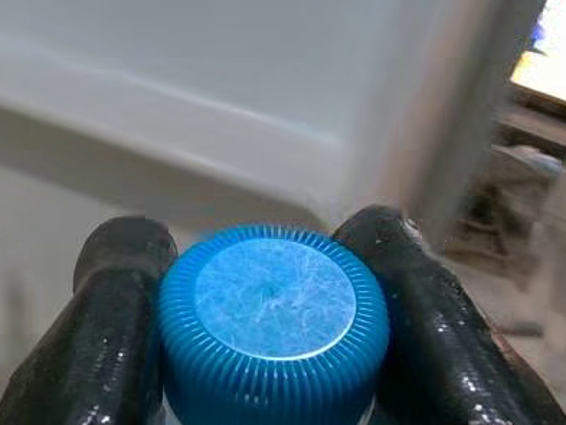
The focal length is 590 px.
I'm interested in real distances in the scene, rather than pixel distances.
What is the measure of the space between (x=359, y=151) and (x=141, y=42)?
13.6 cm

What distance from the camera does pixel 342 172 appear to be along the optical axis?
0.32 metres

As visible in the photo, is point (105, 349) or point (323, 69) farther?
point (323, 69)

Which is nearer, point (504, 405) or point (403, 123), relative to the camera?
point (504, 405)

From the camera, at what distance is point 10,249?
0.43 metres

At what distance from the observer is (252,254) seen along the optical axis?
8.0 cm

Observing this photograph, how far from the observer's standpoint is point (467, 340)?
6.8 centimetres

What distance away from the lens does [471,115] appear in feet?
0.99

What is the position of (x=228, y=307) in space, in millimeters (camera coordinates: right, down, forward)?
(-7, 12, 72)

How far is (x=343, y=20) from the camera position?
0.991 feet

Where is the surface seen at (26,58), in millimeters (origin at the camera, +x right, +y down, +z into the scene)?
(-155, -94, 339)

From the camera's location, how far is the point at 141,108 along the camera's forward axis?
32.0cm

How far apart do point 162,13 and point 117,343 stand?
0.929ft

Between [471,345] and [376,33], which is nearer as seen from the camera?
[471,345]

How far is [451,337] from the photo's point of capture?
0.224ft

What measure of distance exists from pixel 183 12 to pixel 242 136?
0.243 ft

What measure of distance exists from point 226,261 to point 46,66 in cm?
30.5

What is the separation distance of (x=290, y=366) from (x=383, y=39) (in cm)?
26.2

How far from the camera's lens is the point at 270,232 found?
0.09 meters

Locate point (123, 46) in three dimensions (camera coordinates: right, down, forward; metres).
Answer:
(-0.091, -0.095, 0.326)
